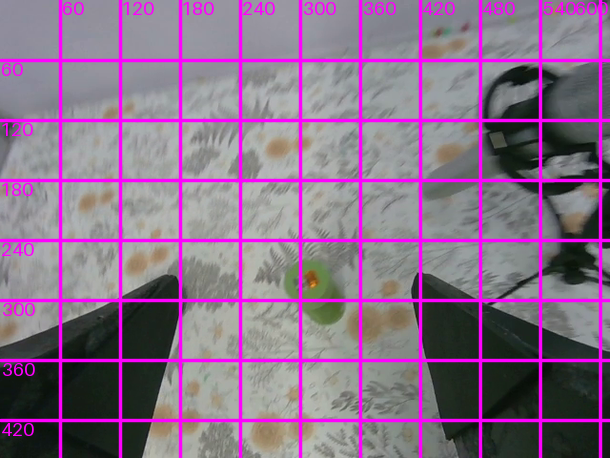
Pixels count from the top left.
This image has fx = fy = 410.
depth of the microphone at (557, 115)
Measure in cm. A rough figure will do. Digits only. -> 26
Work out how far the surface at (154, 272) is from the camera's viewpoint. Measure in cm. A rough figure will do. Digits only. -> 62
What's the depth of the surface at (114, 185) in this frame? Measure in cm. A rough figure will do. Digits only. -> 72
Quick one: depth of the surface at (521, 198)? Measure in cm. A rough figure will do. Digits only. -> 53
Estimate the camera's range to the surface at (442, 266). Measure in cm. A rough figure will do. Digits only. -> 52
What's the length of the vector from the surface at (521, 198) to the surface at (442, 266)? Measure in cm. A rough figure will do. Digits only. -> 14
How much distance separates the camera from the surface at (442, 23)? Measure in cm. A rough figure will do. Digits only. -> 69
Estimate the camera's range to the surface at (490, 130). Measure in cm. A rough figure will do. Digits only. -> 29
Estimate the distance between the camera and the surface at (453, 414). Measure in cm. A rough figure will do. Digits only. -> 11
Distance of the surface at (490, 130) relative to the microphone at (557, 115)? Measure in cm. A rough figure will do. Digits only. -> 4
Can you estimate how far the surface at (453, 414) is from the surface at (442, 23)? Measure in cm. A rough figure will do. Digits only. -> 72
